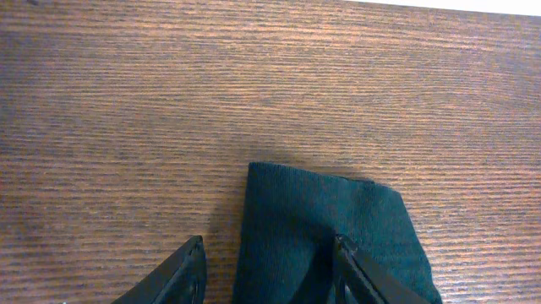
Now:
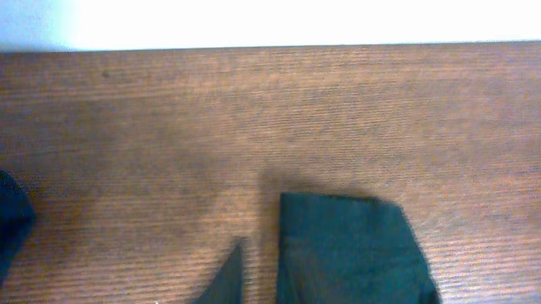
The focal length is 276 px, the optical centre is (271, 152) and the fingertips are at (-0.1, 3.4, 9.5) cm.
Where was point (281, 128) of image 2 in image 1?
[256, 86]
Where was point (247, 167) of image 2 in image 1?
[208, 130]
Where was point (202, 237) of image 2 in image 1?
[139, 217]
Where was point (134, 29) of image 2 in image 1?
out of view
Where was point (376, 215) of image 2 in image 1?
[369, 199]
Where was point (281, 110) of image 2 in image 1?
[257, 65]
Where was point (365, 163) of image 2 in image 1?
[356, 138]
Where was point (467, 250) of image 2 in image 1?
[475, 251]
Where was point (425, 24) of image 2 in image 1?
out of view
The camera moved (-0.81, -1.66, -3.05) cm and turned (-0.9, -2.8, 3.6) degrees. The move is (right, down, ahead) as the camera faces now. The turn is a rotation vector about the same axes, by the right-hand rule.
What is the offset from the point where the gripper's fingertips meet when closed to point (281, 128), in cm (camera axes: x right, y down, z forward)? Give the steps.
Match in image 1: (256, 86)
Lens distortion: small
Without the rotation = (256, 86) rotated by (0.9, 2.8, -3.6) degrees = (265, 82)
Shift in y = 82 - 128 = -46 px
Pixels from centre = 82 - 152 = -70 px
Depth = (focal length * move down - pixels from centre * move ahead) / shift = (276 * (-1.66) - (-70) * (-3.05)) / (-46) = (-458.16 - 213.5) / (-46) = -671.66 / (-46) = 14.6 cm
Right of the camera = (x - centre x) * depth / focal length = (281 - 271) * 14.6 / 276 = 0.5 cm
Down from the camera = (y - centre y) * depth / focal length = (128 - 152) * 14.6 / 276 = -1.3 cm
From the fingertips = (right, down, depth) - fingertips = (0.5, -1.3, 14.6) - (-0.1, 3.4, 9.5) = (0.6, -4.7, 5.1) cm
Between the fingers? no
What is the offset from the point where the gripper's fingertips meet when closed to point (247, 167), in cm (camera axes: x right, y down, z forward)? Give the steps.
Match in image 1: (208, 130)
Lens distortion: small
Without the rotation = (208, 130) rotated by (0.9, 2.8, -3.6) degrees = (221, 129)
Shift in y = 129 - 167 = -38 px
Pixels from centre = 129 - 152 = -23 px
Depth = (focal length * move down - pixels from centre * move ahead) / shift = (276 * (-1.66) - (-23) * (-3.05)) / (-38) = (-458.16 - 70.15) / (-38) = -528.31 / (-38) = 13.9 cm
Right of the camera = (x - centre x) * depth / focal length = (247 - 271) * 13.9 / 276 = -1.2 cm
Down from the camera = (y - centre y) * depth / focal length = (167 - 152) * 13.9 / 276 = 0.8 cm
From the fingertips = (right, down, depth) - fingertips = (-1.2, 0.8, 13.9) - (-0.1, 3.4, 9.5) = (-1.1, -2.6, 4.4) cm
Between the fingers? no
